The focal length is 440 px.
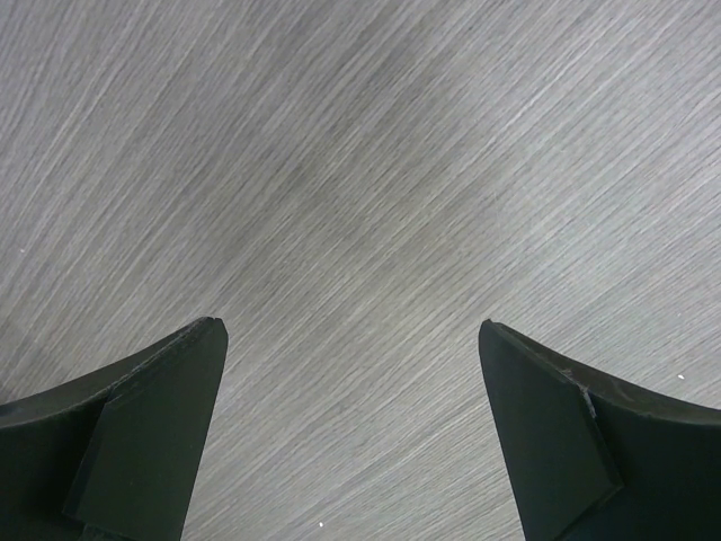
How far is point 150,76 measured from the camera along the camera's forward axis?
0.719 ft

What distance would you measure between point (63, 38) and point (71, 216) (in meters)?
0.093

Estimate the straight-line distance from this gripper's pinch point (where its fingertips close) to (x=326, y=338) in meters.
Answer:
0.107

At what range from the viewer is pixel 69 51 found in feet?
0.726

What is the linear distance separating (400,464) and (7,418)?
0.243 metres

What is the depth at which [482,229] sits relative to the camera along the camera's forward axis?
0.219 m

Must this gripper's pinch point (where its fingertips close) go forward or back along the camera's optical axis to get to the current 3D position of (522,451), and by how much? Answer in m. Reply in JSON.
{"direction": "back", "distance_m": 0.037}

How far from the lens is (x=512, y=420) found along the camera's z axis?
0.119m

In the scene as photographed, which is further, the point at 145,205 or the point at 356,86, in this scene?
the point at 145,205

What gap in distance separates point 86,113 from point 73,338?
0.464 ft

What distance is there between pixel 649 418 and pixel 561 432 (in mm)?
28

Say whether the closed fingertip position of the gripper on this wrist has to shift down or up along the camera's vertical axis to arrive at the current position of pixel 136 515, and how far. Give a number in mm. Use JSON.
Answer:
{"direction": "down", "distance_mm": 31}

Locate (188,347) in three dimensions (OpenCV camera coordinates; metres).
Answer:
(-0.046, 0.020, 0.117)

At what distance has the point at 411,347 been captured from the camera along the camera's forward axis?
24.7 centimetres

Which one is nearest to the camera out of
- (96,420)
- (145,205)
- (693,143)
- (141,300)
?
(96,420)

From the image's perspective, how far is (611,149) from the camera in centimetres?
19.9

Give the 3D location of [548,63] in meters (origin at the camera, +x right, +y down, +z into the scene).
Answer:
(0.082, -0.092, 0.192)

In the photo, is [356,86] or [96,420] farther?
[356,86]

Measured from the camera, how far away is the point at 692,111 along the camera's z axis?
18.9 cm

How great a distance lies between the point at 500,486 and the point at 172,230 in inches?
9.68

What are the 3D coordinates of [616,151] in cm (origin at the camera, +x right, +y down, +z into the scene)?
(11.6, -5.5, 19.9)

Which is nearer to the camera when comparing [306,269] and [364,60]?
[364,60]

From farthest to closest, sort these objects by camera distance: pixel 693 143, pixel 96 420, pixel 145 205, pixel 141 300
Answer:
pixel 141 300, pixel 145 205, pixel 693 143, pixel 96 420

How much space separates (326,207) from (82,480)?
17.2 cm

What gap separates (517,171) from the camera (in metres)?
0.208

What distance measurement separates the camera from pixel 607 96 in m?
0.192

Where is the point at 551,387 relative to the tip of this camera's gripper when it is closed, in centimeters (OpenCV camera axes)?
(4.4, 0.6, -5.5)
